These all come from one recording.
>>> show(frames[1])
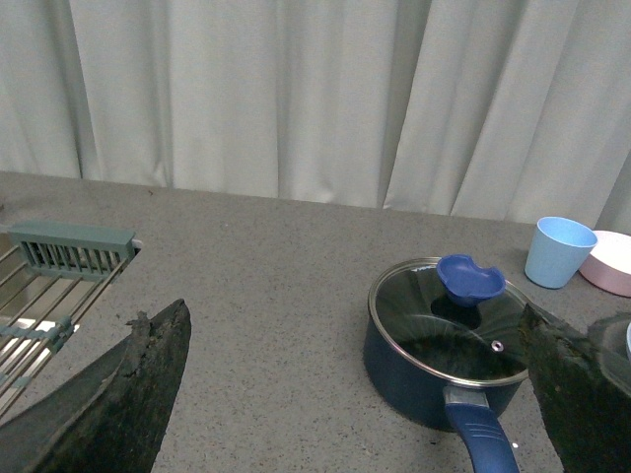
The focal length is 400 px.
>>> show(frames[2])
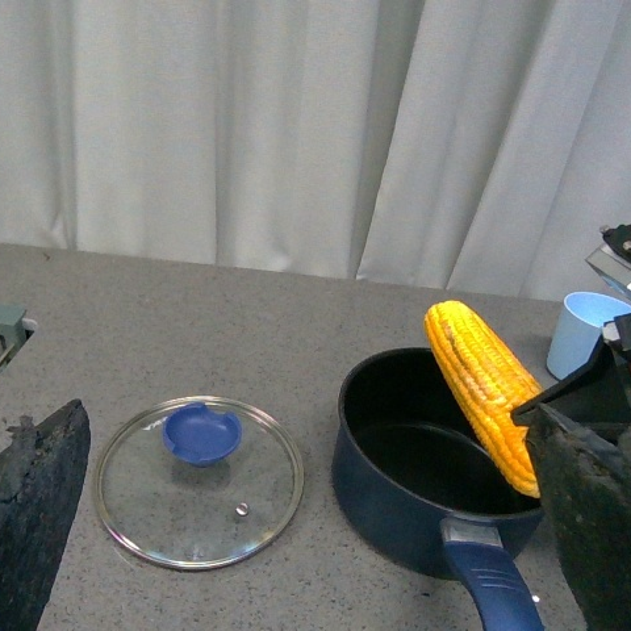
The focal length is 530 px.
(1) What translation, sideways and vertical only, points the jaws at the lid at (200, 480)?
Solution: Left 0.055 m, then down 0.256 m.
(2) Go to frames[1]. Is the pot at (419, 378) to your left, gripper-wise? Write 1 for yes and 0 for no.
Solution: 0
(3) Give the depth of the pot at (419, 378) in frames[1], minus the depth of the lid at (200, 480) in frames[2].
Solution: -0.091 m.
